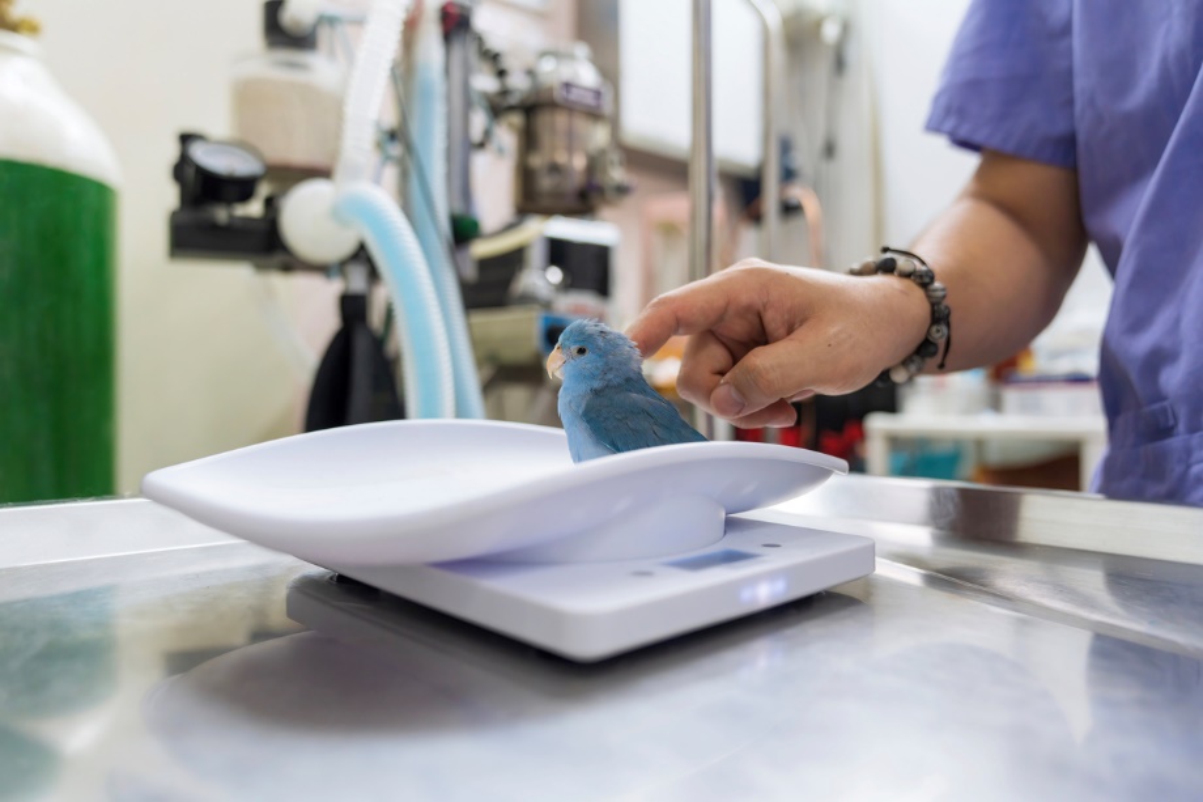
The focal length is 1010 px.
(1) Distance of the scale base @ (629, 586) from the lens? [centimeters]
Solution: Approx. 35.1 cm
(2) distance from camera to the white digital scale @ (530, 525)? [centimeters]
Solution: Approx. 35.0 cm
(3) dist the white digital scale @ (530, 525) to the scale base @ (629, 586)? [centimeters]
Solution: Approx. 4.1 cm
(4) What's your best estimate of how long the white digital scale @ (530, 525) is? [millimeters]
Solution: Approx. 271 mm
